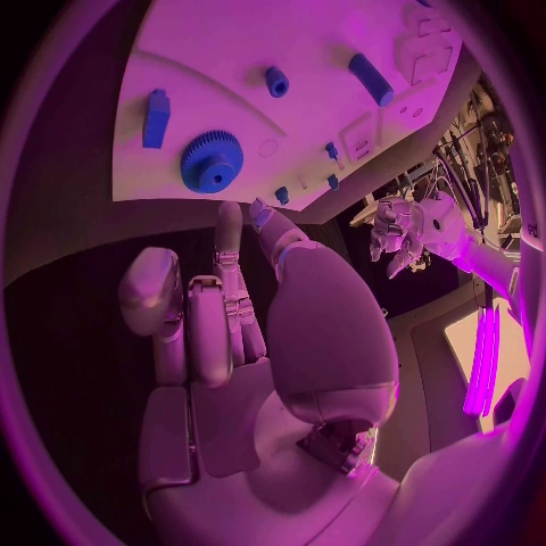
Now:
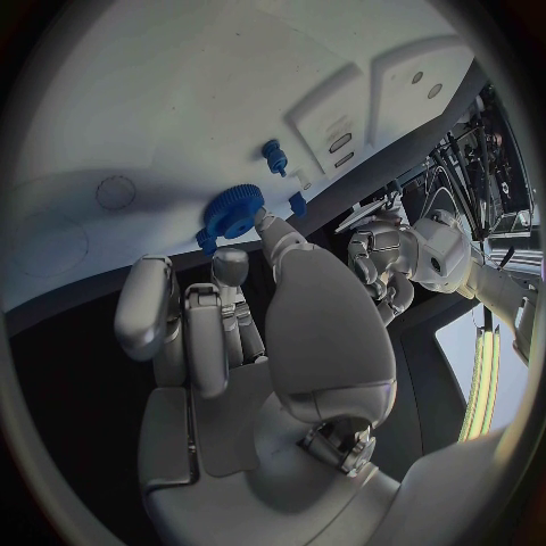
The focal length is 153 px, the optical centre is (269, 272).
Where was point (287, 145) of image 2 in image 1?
[336, 145]
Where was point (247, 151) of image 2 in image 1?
[321, 146]
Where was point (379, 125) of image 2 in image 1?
[383, 135]
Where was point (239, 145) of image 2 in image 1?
[319, 142]
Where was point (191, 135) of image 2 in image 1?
[308, 134]
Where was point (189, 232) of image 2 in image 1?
[275, 186]
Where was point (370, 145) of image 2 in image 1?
[378, 146]
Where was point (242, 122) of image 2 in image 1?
[325, 133]
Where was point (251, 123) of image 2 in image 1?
[327, 134]
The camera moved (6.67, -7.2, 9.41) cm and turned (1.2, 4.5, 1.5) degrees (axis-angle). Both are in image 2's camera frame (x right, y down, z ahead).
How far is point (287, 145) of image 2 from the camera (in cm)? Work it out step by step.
Match in image 1: (336, 145)
Lens distortion: too large to triangulate
Depth ≈ 9.7 cm
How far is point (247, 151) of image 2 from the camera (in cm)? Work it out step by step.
Match in image 1: (321, 146)
Lens distortion: too large to triangulate
Depth ≈ 8.7 cm
